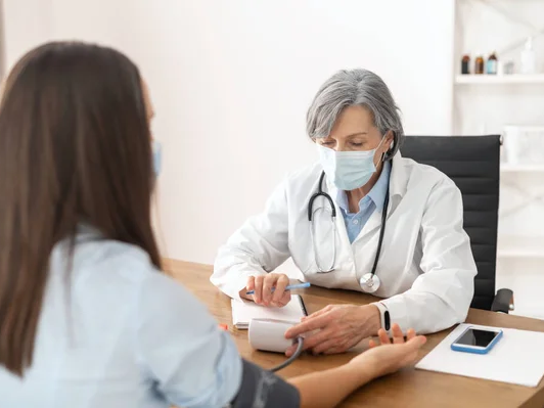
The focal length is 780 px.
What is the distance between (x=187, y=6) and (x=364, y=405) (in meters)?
2.72

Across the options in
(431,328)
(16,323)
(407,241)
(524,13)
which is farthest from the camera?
(524,13)

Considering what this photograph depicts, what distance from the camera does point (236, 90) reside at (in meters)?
3.62

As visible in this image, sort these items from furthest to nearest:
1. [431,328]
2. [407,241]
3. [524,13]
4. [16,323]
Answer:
1. [524,13]
2. [407,241]
3. [431,328]
4. [16,323]

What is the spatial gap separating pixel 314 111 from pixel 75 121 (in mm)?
1163

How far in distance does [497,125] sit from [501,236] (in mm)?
475

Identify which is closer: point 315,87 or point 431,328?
point 431,328

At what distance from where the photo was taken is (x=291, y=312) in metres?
1.70

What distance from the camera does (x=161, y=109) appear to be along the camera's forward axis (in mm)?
3708

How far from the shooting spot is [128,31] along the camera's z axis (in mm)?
3676

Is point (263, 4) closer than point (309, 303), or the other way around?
point (309, 303)

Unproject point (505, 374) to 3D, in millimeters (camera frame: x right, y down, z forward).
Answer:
(409, 299, 1367)

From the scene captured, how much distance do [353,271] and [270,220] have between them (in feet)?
1.02

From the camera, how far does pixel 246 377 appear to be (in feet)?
3.28

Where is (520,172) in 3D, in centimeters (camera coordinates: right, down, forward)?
(105, -13, 330)

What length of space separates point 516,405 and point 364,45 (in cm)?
238

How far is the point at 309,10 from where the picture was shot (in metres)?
3.46

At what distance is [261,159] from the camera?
11.9 feet

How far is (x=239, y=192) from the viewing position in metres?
3.70

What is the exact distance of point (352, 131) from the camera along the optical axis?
1970mm

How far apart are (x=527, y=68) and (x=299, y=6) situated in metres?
1.02

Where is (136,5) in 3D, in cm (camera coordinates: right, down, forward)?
(-64, -94, 365)

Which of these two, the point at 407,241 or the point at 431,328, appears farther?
the point at 407,241
